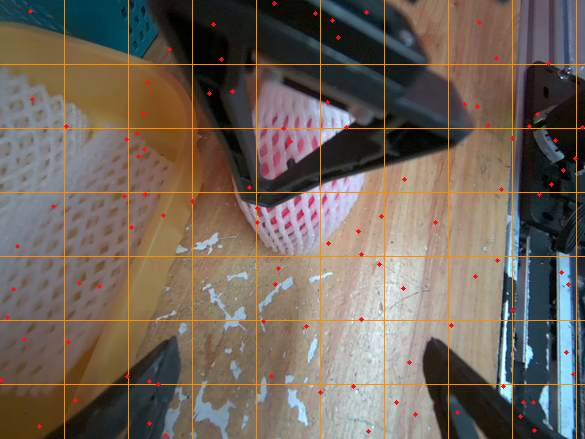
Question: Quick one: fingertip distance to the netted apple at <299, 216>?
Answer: around 6.4 cm

